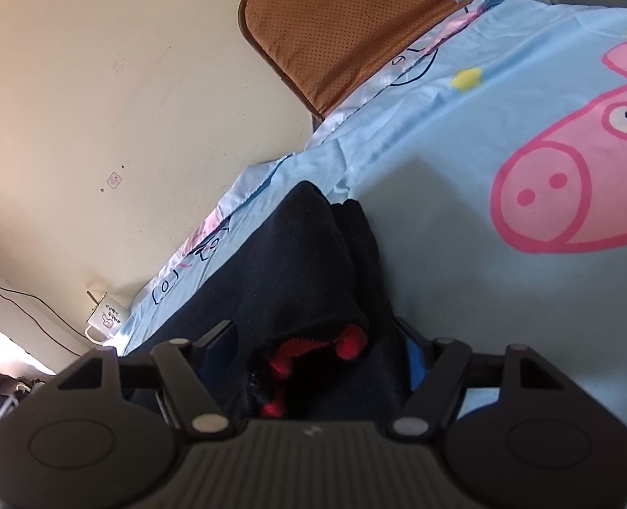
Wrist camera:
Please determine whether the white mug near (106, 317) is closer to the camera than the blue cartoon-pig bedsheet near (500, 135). No
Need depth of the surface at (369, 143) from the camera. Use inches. It's roughly 11.1 in from the lens.
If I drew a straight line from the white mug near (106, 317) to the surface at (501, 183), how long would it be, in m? I'd say 0.765 m.
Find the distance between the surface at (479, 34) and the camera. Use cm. Its depth is about 28.0 cm.
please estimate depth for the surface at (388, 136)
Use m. 0.267 m, roughly.
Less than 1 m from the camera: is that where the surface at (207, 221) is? Yes
